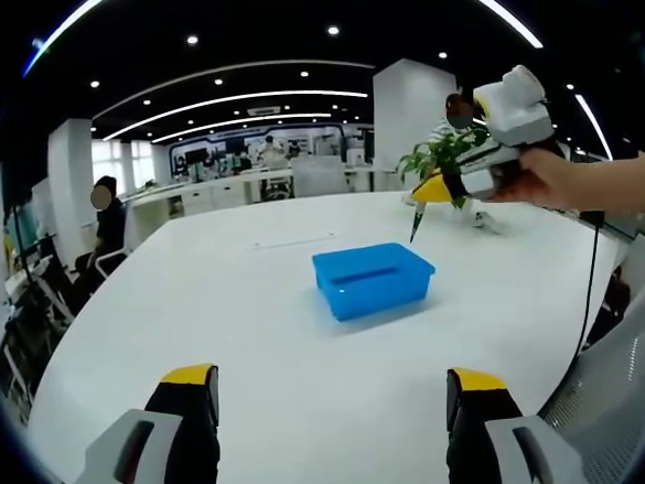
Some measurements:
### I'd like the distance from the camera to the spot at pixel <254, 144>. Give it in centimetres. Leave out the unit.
479.8

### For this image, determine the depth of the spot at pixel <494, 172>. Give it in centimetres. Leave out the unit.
17.3

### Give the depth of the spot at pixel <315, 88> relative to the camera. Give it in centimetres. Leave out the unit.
400.2

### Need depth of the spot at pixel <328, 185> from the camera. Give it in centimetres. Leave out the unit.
180.8

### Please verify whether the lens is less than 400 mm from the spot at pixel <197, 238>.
no

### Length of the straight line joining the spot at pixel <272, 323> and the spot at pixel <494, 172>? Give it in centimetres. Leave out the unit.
33.1

